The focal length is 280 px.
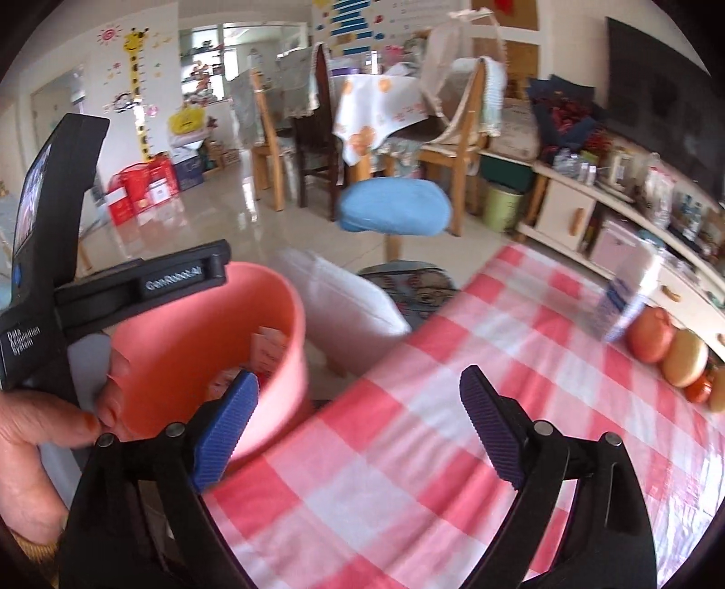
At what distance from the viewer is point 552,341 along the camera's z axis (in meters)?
0.262

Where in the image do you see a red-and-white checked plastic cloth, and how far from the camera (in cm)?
(408, 453), 18.8 cm

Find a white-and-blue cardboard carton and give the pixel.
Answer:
(623, 304)

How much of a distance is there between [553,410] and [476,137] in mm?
1357

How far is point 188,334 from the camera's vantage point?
0.964 feet

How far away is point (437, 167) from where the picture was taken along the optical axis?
1685 millimetres

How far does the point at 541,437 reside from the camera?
2.40 inches

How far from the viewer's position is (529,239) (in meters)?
1.265

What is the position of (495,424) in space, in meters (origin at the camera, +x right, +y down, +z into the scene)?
(0.046, 0.043, 0.078)

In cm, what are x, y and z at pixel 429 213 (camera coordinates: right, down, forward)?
(16.5, -19.1, 61.2)

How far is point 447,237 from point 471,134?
21.04 inches

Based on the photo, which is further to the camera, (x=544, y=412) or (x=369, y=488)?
(x=544, y=412)

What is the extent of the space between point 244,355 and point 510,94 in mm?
1729

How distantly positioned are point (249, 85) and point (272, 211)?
0.813 metres

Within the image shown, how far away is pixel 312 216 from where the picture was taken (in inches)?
61.12

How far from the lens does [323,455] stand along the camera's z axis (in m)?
0.188

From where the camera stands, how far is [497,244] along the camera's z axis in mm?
1287

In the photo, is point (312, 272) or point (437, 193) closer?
point (312, 272)

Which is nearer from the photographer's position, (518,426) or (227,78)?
(518,426)
